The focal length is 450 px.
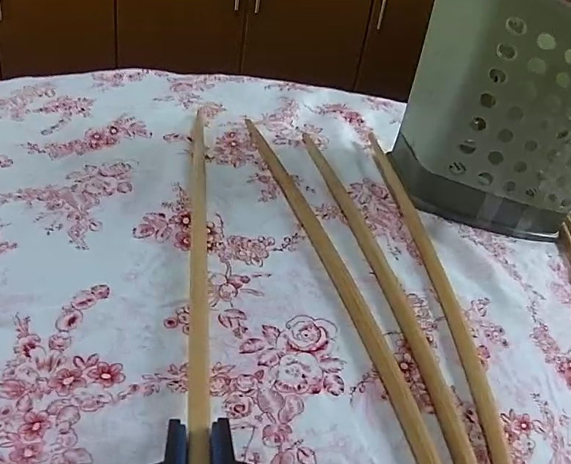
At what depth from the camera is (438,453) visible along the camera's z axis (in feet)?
0.451

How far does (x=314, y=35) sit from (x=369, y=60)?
207 mm

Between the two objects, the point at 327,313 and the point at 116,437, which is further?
the point at 327,313

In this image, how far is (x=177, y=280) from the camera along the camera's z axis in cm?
17.3

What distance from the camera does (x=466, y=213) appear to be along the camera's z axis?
0.829 feet

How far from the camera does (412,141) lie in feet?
0.852

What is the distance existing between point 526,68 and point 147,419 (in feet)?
0.760

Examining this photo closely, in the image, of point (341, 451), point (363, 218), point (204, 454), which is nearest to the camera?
point (204, 454)

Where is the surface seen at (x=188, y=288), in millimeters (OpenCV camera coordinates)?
(-38, 22, 171)

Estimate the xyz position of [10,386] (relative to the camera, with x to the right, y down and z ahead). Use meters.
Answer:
(-0.090, 0.049, 0.121)

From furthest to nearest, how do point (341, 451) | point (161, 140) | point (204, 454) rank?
point (161, 140) → point (341, 451) → point (204, 454)

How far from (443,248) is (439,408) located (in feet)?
0.326

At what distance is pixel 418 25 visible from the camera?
1343mm

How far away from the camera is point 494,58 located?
0.195 meters

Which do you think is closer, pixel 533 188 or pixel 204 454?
pixel 204 454

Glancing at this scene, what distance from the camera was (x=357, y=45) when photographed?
137.3 centimetres

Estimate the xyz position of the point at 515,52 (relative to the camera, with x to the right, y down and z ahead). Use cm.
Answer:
(11.7, -9.4, 19.1)

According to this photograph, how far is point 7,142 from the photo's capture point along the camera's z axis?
0.234 m

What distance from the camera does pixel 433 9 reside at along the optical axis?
0.742 ft

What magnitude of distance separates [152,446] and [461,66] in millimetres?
217

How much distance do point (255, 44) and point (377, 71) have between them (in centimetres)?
41.7

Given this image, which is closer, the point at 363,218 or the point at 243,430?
the point at 243,430

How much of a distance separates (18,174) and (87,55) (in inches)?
48.38
